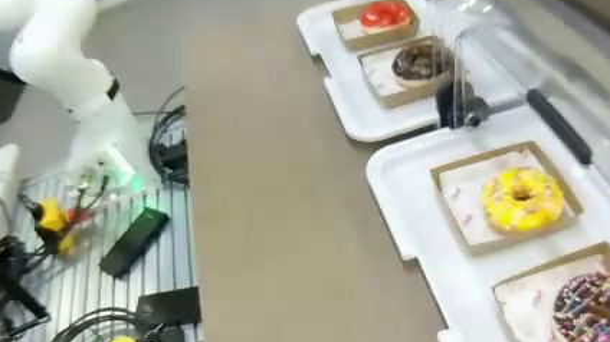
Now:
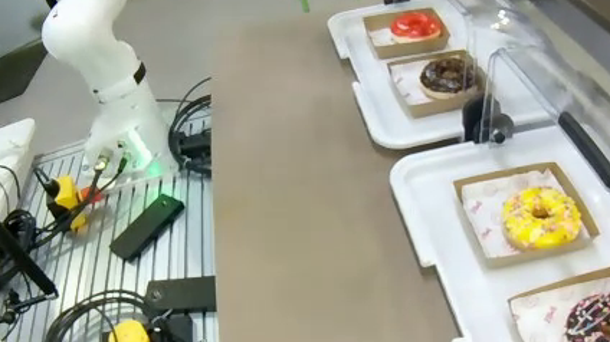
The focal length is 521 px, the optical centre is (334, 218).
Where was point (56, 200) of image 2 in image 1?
[43, 223]
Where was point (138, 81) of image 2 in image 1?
[112, 97]
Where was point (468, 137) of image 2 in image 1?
[443, 123]
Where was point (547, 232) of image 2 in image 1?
[529, 213]
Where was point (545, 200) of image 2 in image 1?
[525, 181]
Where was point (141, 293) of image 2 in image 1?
[132, 309]
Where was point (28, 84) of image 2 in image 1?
[13, 108]
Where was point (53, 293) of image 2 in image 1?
[46, 317]
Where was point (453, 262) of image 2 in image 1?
[435, 252]
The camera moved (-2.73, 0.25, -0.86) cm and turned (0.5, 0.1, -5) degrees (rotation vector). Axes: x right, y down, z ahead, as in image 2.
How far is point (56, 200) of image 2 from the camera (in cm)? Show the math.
Same point in image 1: (43, 223)
Lens distortion: too large to triangulate
Depth ≈ 90.5 cm
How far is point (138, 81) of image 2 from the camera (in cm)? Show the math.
Same point in image 1: (112, 97)
Lens distortion: too large to triangulate
Depth ≈ 93.8 cm
